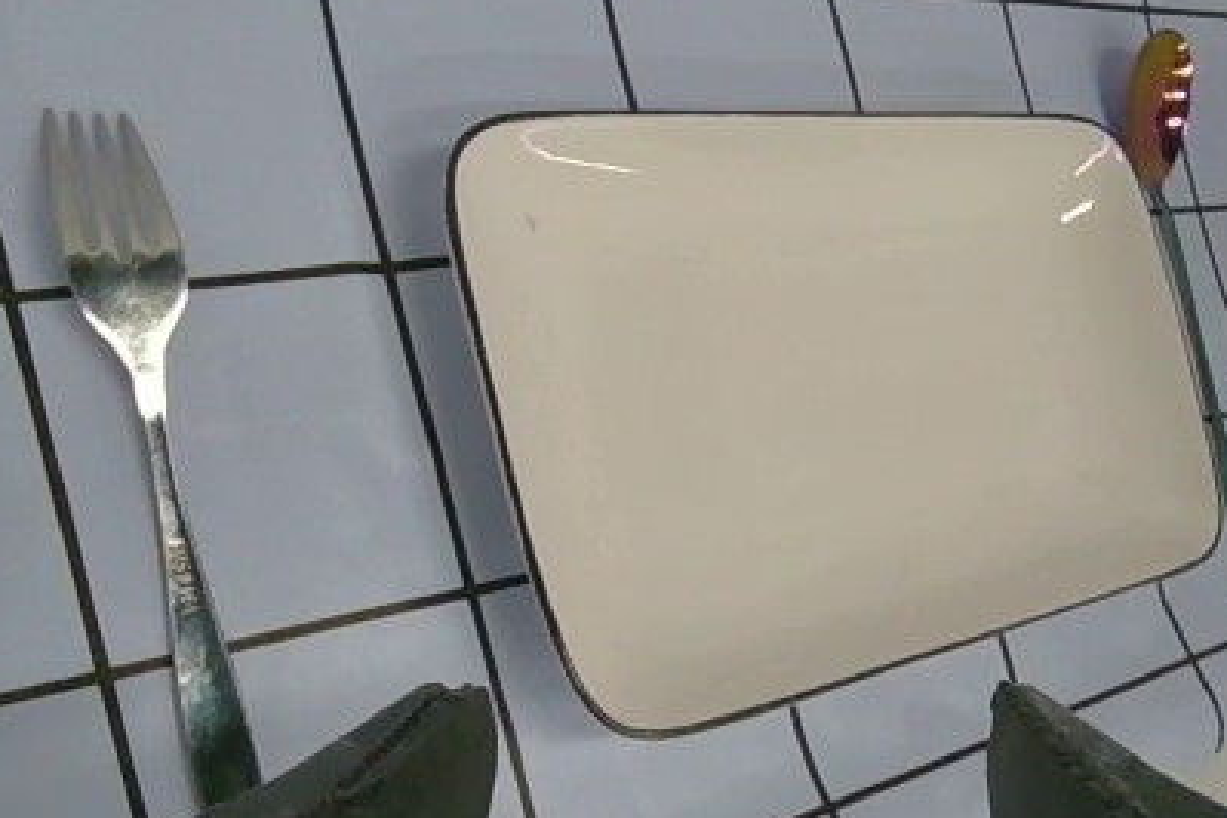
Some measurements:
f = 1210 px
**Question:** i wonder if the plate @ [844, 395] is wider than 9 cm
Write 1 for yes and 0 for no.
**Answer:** 1

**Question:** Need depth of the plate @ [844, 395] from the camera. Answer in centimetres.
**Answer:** 35.5 cm

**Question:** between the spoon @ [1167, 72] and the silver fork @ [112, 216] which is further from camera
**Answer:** the spoon

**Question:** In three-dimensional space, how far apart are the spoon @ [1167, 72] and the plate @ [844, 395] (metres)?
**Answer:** 0.201 m

